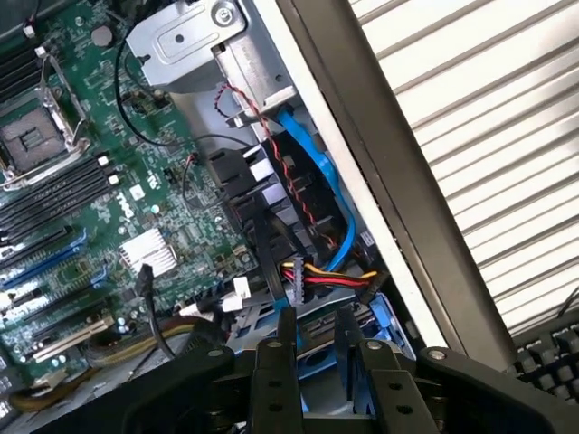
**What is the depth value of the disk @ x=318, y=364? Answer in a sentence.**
That's 25.6 cm.

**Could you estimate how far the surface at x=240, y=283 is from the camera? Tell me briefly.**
30.5 cm or so.

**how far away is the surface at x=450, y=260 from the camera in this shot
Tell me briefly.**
About 20.2 cm.

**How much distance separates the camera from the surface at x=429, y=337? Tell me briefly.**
Looks like 20.8 cm.

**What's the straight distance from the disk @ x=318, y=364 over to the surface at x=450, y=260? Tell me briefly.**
Estimated: 12.0 cm.

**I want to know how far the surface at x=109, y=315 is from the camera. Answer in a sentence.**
I'd say 37.1 cm.

